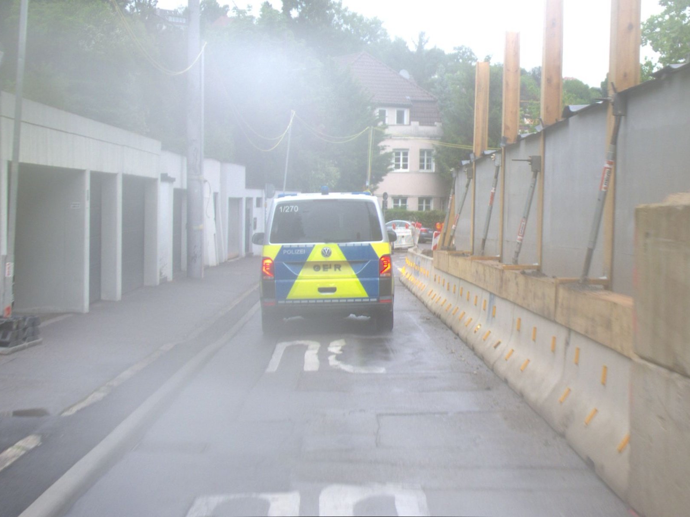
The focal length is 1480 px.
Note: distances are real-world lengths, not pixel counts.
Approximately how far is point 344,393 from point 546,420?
90.5 inches

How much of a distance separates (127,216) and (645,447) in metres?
19.1

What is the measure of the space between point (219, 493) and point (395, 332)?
1139 centimetres

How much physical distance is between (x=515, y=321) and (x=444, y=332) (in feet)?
11.5

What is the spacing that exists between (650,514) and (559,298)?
17.1ft

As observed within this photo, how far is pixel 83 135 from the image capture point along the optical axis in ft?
70.3

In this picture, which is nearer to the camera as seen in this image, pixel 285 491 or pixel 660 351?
pixel 660 351

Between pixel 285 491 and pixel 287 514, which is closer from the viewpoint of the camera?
pixel 287 514

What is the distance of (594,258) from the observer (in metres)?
13.4

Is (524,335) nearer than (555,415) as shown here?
No

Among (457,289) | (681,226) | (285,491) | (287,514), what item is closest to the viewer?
(681,226)

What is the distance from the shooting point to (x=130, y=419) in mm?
10349

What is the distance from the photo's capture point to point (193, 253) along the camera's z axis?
40921 millimetres

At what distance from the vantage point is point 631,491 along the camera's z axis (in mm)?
8084

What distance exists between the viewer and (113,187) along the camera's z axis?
85.3 feet

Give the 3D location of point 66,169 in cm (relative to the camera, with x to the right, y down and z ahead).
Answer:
(-428, -136, 2273)

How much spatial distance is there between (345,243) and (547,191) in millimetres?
3793

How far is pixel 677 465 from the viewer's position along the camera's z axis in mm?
7070

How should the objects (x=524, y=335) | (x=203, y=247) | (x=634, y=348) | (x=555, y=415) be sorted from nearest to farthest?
(x=634, y=348)
(x=555, y=415)
(x=524, y=335)
(x=203, y=247)

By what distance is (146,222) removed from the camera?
30.3m

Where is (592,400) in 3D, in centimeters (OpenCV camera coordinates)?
(172, 98, 1024)

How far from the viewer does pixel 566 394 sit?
36.5ft

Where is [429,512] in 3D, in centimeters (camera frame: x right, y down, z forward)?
(44, 130, 759)
